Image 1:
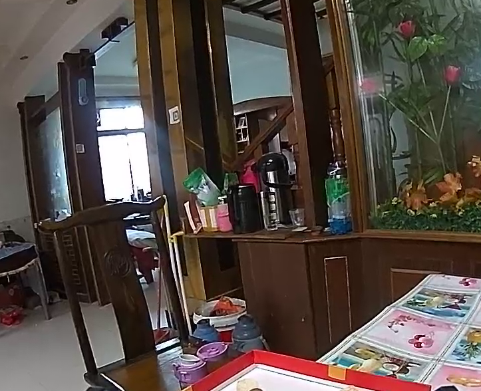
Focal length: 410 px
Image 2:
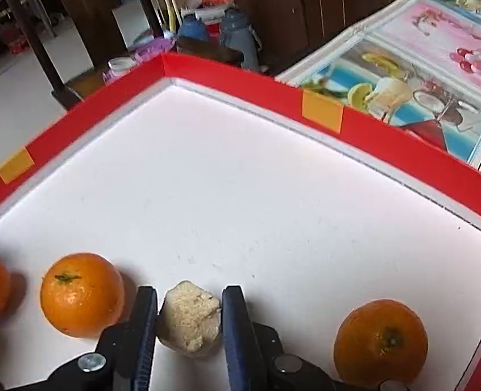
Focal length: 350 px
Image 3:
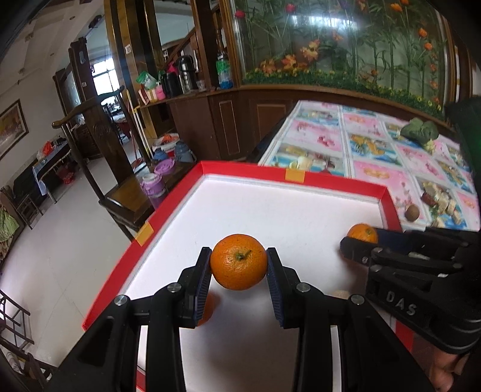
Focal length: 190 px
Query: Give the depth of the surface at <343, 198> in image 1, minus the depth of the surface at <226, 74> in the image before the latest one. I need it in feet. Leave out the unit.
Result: 5.1
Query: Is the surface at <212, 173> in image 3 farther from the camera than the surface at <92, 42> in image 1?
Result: No
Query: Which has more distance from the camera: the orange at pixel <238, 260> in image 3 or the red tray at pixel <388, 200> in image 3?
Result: red tray
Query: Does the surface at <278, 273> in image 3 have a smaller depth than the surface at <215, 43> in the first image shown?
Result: Yes
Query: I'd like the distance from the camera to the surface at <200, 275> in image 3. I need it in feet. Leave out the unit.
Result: 0.3
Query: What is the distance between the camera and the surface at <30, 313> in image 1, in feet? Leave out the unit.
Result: 12.3
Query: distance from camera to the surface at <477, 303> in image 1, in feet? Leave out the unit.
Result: 2.2
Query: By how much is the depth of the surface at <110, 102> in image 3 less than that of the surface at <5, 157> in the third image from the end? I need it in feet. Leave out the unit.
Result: 6.5
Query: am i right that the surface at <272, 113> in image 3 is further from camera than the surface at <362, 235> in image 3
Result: Yes
